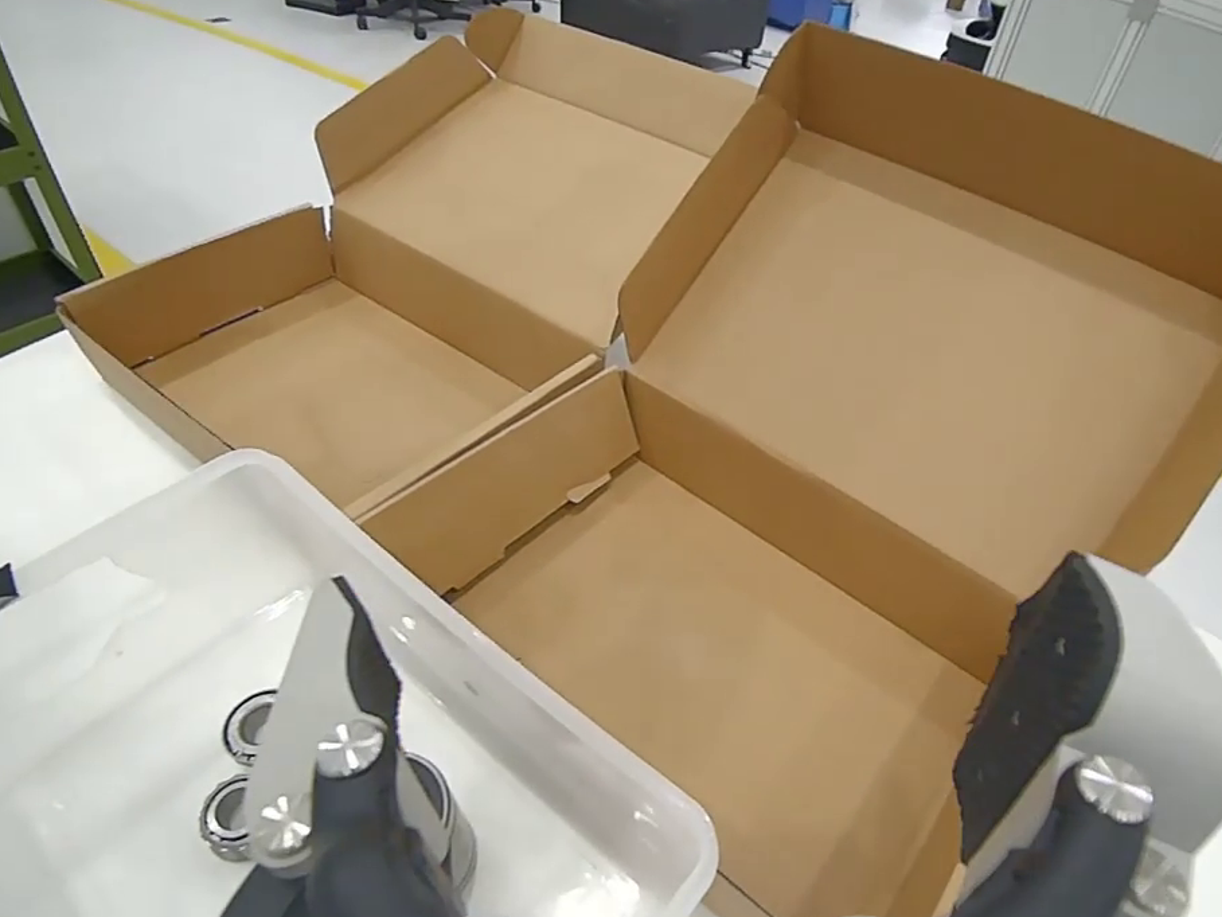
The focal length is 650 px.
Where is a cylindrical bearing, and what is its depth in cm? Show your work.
Pixel: (226, 806)
Edge pixels: (224, 781), (224, 858)
Apparent size = 858 − 781 = 77 px
Physical size ≈ 3.4 cm
Distance = focal length × physical size ÷ apparent size = 650 × 3.4 ÷ 77 = 28.7 cm
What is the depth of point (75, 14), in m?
2.733
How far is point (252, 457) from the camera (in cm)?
31.1
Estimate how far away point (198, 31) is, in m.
2.702
